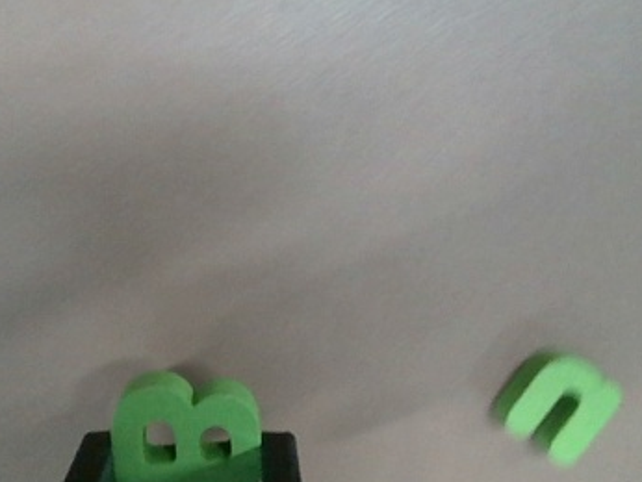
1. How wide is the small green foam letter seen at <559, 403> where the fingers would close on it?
~2.5 cm
